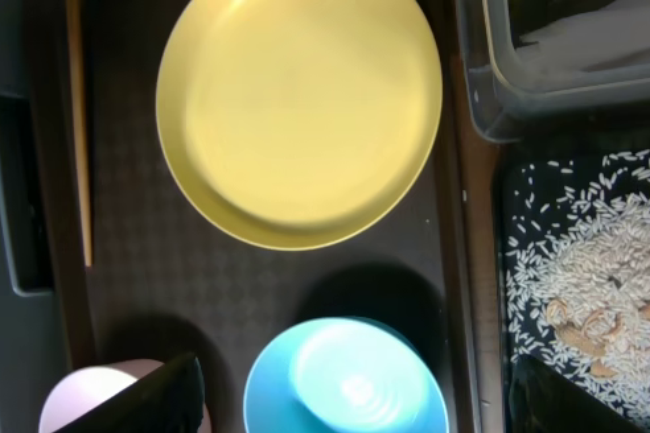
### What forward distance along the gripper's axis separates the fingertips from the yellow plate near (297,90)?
221 mm

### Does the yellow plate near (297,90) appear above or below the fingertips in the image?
above

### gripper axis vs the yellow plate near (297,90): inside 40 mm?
no

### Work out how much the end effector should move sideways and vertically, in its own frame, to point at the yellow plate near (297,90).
36 mm left and 42 mm up

